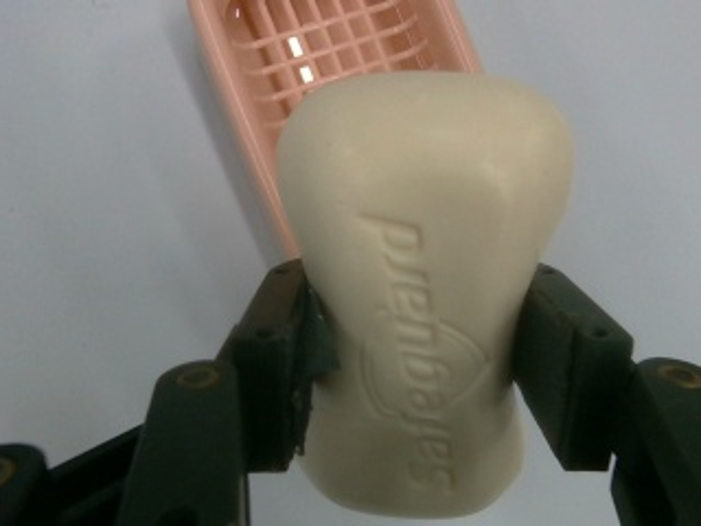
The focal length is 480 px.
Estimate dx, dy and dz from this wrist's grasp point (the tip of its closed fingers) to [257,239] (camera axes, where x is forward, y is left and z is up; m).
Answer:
(0.068, 0.048, 0.017)

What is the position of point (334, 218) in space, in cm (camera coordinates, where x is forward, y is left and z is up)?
(8.0, 0.3, 0.8)

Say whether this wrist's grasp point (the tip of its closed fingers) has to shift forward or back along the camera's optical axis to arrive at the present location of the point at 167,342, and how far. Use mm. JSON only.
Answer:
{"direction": "forward", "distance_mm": 63}

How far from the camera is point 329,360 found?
0.289 feet

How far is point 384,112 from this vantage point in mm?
78

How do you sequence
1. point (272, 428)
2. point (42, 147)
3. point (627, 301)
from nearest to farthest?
point (272, 428) → point (42, 147) → point (627, 301)

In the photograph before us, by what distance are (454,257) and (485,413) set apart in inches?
1.23

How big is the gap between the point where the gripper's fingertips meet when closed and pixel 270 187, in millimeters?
65

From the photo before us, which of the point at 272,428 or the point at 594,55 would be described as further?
the point at 594,55

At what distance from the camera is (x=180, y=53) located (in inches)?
6.96

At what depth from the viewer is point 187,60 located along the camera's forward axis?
0.581ft

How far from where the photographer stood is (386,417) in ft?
0.290

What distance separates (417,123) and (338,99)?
1.5 centimetres

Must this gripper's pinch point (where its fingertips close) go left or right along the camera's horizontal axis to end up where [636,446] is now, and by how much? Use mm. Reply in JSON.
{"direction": "right", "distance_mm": 29}

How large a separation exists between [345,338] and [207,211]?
0.358ft

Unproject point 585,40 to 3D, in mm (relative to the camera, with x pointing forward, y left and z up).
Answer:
(204, -103, 98)

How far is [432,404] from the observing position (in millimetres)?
86

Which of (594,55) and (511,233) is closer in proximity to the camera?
(511,233)

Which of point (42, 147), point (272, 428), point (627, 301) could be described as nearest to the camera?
point (272, 428)

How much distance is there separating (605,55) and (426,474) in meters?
0.201

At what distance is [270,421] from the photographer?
2.92 inches

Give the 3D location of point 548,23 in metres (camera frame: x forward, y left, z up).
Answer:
(0.201, -0.086, 0.103)

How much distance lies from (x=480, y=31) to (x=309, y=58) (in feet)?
0.247

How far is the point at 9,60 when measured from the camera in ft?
0.550

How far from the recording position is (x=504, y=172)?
0.244 ft

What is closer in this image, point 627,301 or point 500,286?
point 500,286
